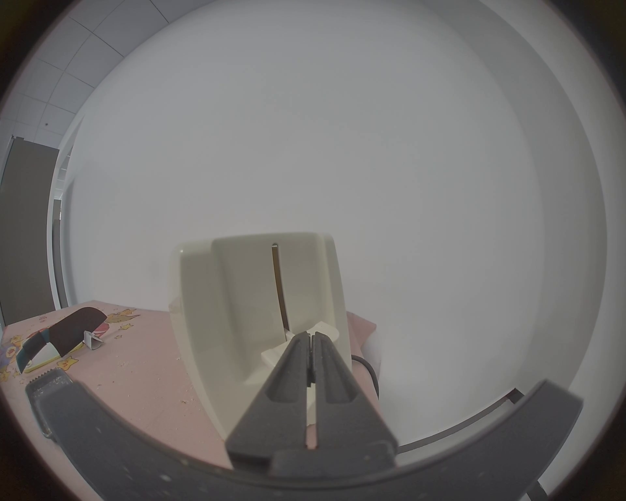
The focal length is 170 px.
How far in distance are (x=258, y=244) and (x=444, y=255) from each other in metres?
0.407

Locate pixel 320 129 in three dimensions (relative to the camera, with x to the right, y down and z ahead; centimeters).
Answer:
(1.6, -27.7, 34.3)

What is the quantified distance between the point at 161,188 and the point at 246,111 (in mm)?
328

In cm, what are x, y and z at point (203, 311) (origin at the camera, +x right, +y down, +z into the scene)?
(-5.2, 3.0, 7.0)

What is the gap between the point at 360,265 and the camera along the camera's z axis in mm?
348

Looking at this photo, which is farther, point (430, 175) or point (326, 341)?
point (430, 175)

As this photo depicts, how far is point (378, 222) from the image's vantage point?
1.108 ft

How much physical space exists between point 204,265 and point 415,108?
553 millimetres

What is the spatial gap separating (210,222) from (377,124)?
46.1 cm

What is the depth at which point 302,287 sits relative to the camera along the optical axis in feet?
0.372

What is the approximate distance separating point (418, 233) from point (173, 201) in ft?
2.025

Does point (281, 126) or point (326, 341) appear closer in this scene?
point (326, 341)

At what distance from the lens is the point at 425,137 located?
0.324 metres

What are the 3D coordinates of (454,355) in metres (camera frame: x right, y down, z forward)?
(0.392, 0.297, 0.336)

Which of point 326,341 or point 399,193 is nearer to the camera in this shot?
point 326,341

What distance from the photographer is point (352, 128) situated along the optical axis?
1.106ft

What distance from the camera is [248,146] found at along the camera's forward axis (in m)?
0.356

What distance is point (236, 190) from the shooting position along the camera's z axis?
14.18 inches

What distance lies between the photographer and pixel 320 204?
347 mm

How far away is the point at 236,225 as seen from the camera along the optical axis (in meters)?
0.362

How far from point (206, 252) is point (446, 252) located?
1.436ft
